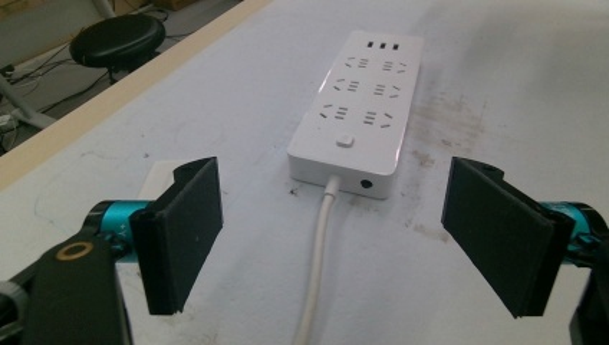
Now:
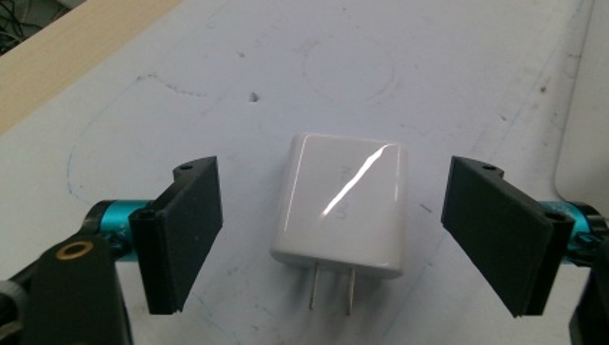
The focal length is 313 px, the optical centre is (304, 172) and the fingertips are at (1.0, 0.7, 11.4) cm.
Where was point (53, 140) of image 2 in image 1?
[28, 191]
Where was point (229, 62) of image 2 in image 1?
[134, 140]
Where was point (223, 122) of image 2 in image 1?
[127, 170]
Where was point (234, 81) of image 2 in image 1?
[136, 149]
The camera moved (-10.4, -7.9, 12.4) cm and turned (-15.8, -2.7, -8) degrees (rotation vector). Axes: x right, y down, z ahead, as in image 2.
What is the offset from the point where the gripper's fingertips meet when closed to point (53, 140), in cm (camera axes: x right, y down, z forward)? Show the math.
Match in image 1: (28, 191)
Lens distortion: small
Corrected for the turn = (28, 191) rotated by (15.8, 2.7, 8) degrees = (49, 67)
Disparity in y = 67 - 140 = -73 px
Pixels from centre = 67 - 172 = -105 px
Depth = (focal length * move down - pixels from centre * move ahead) / disparity = (313 * (-7.9) - (-105) * 12.4) / (-73) = (-2472.7 - (-1302)) / (-73) = -1170.7 / (-73) = 16.0 cm
Right of the camera ≈ -13.0 cm
Down from the camera ≈ -1.7 cm
Offset = (right, down, depth) - fingertips = (-13.0, -1.7, 16.0) - (1.0, 0.7, 11.4) = (-14.0, -2.4, 4.6) cm
Would the fingertips close on that exact spot? no
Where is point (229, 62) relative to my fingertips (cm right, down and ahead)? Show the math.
Match in image 1: (134, 140)
Lens distortion: small
Corrected for the turn = (134, 140) rotated by (15.8, 2.7, 8) degrees = (153, 26)
Disparity in x = 153 - 229 = -76 px
Pixels from centre = 153 - 304 = -151 px
Depth = (focal length * move right - pixels from centre * move ahead) / disparity = (313 * (-10.4) - (-151) * 12.4) / (-76) = (-3255.2 - (-1872.4)) / (-76) = -1382.8 / (-76) = 18.2 cm
Right of the camera = (x - centre x) * depth / focal length = (229 - 304) * 18.2 / 313 = -4.4 cm
Down from the camera = (y - centre y) * depth / focal length = (62 - 172) * 18.2 / 313 = -6.4 cm
Offset = (right, down, depth) - fingertips = (-4.4, -6.4, 18.2) - (1.0, 0.7, 11.4) = (-5.4, -7.1, 6.8) cm
Would the fingertips close on that exact spot? no
